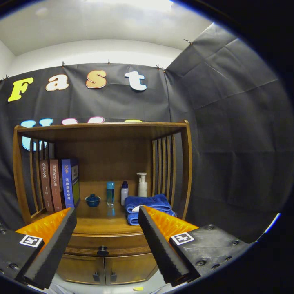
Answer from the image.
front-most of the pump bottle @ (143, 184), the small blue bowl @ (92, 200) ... the small blue bowl
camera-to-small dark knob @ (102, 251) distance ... 296 millimetres
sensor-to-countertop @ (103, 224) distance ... 376 millimetres
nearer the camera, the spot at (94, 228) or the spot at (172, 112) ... the spot at (94, 228)
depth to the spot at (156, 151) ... 720 millimetres
